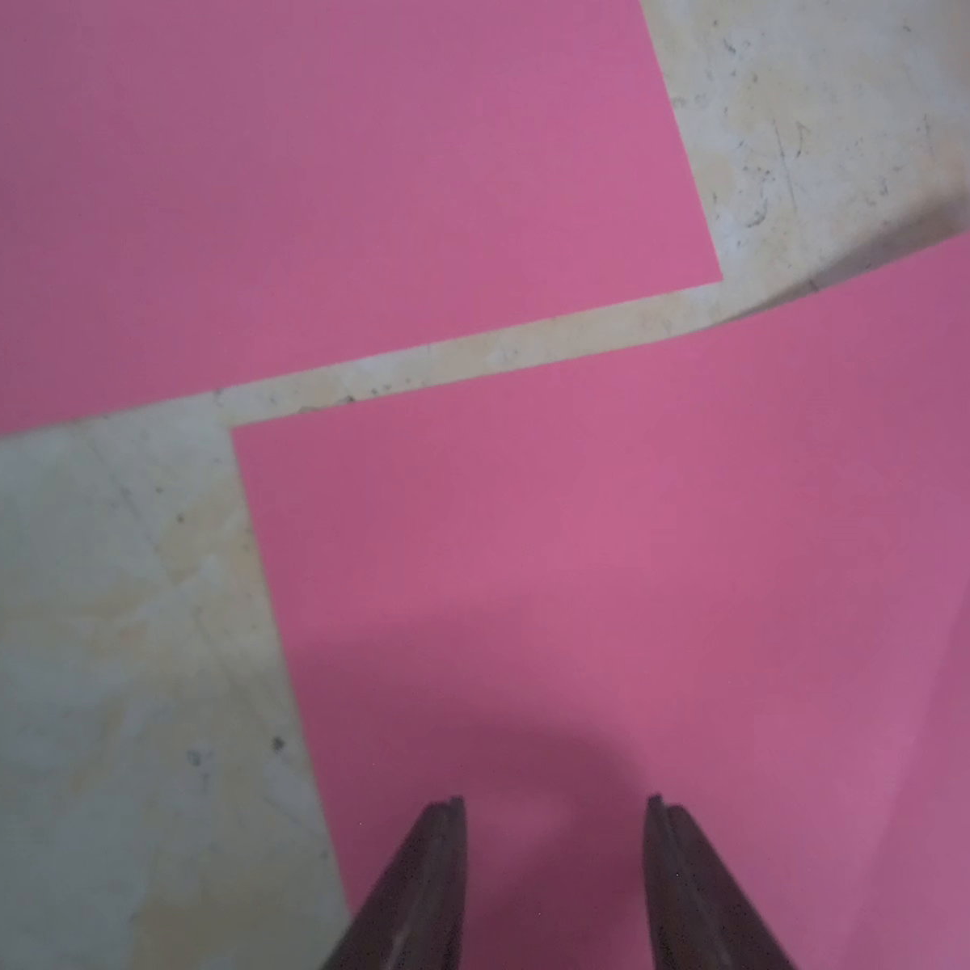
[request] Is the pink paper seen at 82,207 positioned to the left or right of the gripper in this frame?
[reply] Left.
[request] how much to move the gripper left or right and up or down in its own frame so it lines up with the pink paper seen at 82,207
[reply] Left: 7.3 centimeters / up: 8.9 centimeters.
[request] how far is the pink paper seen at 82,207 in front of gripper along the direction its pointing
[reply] 3.6 centimeters.
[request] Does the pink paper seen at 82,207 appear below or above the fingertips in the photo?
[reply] Above.
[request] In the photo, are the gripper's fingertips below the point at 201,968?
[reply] No.
